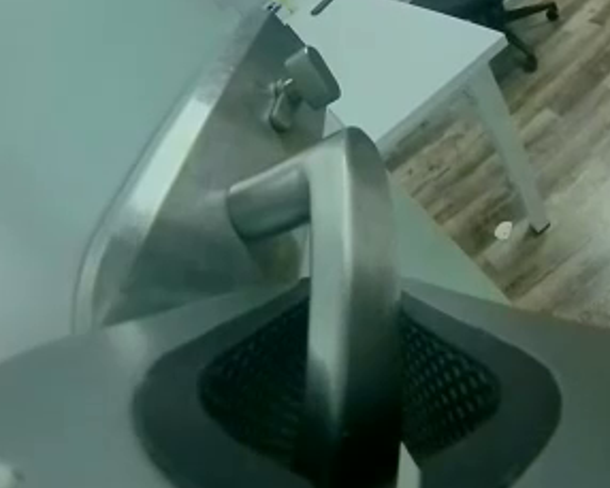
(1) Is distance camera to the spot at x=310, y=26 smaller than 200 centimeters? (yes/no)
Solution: Yes
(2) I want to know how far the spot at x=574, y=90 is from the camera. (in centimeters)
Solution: Roughly 87.0 centimeters
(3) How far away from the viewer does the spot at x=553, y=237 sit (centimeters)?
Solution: Roughly 84.7 centimeters
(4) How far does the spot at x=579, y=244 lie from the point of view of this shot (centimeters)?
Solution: Roughly 78.3 centimeters
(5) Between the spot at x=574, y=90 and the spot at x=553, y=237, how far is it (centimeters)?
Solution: Roughly 60.2 centimeters
